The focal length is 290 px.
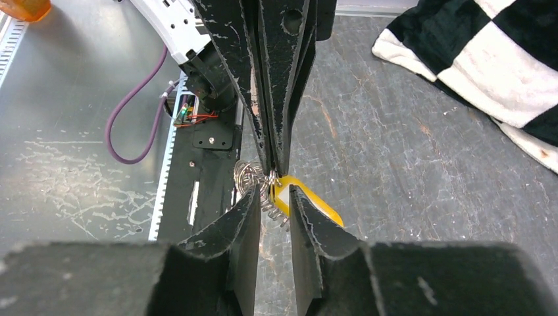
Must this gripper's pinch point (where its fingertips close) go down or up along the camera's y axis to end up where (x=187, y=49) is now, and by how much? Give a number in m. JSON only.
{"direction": "up", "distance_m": 0.163}

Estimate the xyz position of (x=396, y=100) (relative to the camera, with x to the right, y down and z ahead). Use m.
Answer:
(0.225, -0.111, 0.537)

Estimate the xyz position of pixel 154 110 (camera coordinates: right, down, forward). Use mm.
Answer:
(-228, -90, 524)

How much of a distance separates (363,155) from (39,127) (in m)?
0.581

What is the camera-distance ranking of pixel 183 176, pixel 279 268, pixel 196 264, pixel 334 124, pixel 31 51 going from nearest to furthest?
pixel 196 264 < pixel 279 268 < pixel 183 176 < pixel 334 124 < pixel 31 51

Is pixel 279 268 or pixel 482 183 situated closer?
pixel 279 268

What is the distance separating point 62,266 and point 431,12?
651 millimetres

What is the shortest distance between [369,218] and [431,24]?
14.97 inches

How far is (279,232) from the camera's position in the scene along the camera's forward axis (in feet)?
1.484

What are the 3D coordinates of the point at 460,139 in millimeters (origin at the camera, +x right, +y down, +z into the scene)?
(331, -36, 510)

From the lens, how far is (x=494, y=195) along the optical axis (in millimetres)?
475

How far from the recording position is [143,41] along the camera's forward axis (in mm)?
579

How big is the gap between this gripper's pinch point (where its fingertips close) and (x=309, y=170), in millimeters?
343

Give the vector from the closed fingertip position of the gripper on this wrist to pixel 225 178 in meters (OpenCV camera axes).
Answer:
(-0.086, 0.015, 0.331)

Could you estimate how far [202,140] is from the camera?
1.622ft

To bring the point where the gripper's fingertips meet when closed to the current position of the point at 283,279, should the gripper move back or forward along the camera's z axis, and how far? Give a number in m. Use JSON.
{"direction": "forward", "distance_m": 0.279}

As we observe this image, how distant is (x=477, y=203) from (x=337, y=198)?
0.234m

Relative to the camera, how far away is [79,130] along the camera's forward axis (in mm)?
507

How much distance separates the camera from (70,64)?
1.822ft

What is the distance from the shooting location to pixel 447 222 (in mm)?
459

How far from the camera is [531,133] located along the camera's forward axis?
482mm

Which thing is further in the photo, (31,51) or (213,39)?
(31,51)

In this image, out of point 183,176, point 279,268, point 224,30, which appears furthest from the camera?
point 183,176

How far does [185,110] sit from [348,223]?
13.57 inches

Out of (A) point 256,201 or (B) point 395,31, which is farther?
(B) point 395,31

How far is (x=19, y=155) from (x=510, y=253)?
65.9 centimetres

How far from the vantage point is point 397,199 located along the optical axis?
47.2cm
